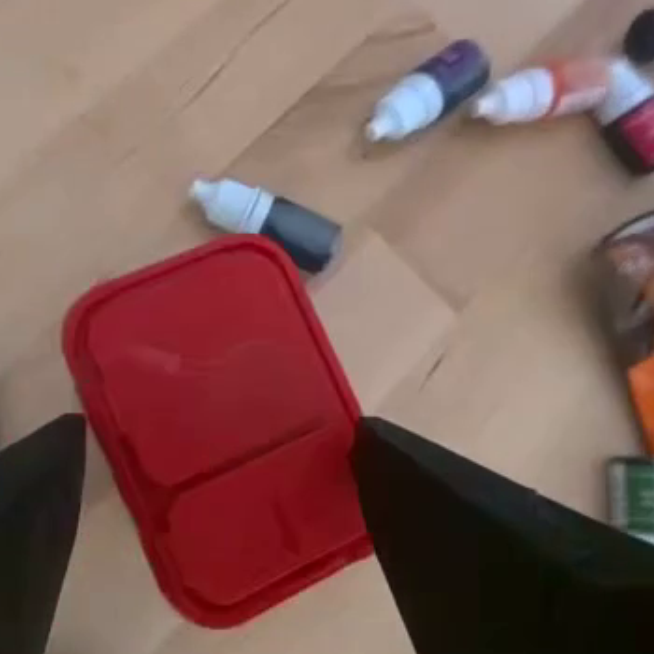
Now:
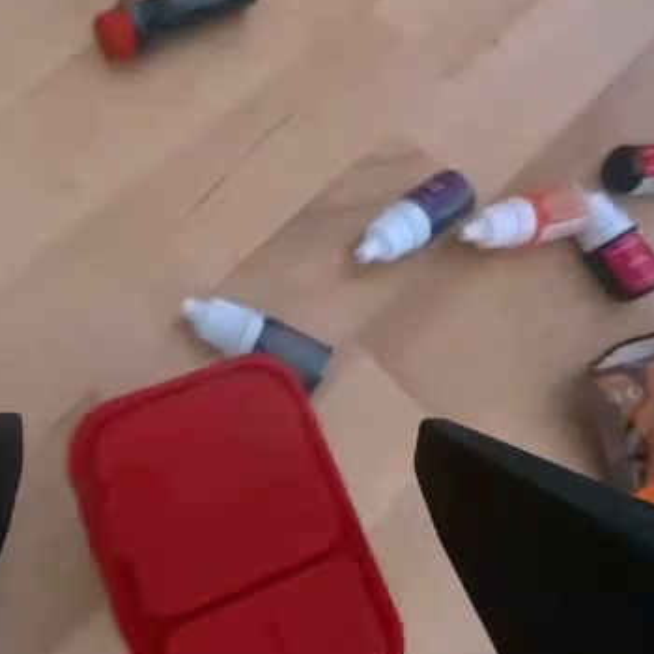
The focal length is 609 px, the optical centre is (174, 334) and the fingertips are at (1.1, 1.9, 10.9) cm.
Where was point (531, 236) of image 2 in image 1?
[547, 108]
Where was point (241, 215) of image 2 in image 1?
[248, 97]
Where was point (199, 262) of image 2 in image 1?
[205, 146]
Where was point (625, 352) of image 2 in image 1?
[639, 224]
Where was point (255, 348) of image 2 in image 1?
[263, 228]
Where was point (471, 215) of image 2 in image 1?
[485, 88]
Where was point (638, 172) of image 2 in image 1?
out of view
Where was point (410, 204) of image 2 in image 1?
[423, 77]
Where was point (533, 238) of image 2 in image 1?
[549, 110]
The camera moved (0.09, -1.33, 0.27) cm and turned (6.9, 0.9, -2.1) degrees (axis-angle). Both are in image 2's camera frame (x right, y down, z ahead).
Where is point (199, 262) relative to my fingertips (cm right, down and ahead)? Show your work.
Match in image 1: (205, 146)
Lens distortion: small
With the camera's turn undone = (205, 146) rotated by (-6.9, -0.9, 2.1) degrees = (200, 225)
Disparity in y = 225 - 262 = -37 px
Pixels from centre = 225 - 334 = -109 px
Depth = (focal length * move down - pixels from centre * move ahead) / disparity = (609 * (-1.33) - (-109) * 0.27) / (-37) = (-809.97 - (-29.43)) / (-37) = -780.54 / (-37) = 21.1 cm
Right of the camera = (x - centre x) * depth / focal length = (199 - 174) * 21.1 / 609 = 0.9 cm
Down from the camera = (y - centre y) * depth / focal length = (262 - 334) * 21.1 / 609 = -2.5 cm
Offset = (right, down, depth) - fingertips = (0.9, -2.5, 21.1) - (1.1, 1.9, 10.9) = (-0.2, -4.4, 10.2) cm
Would the fingertips close on that exact spot? no
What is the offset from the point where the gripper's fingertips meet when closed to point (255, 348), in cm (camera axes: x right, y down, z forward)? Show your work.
Match in image 1: (263, 228)
Lens distortion: small
With the camera's turn undone = (263, 228) rotated by (-6.9, -0.9, 2.1) degrees = (255, 306)
Disparity in y = 306 - 348 = -42 px
Pixels from centre = 306 - 334 = -28 px
Depth = (focal length * move down - pixels from centre * move ahead) / disparity = (609 * (-1.33) - (-28) * 0.27) / (-42) = (-809.97 - (-7.56)) / (-42) = -802.41 / (-42) = 19.1 cm
Right of the camera = (x - centre x) * depth / focal length = (255 - 174) * 19.1 / 609 = 2.5 cm
Down from the camera = (y - centre y) * depth / focal length = (348 - 334) * 19.1 / 609 = 0.4 cm
Offset = (right, down, depth) - fingertips = (2.5, 0.4, 19.1) - (1.1, 1.9, 10.9) = (1.4, -1.5, 8.2) cm
Would the fingertips close on that exact spot? no
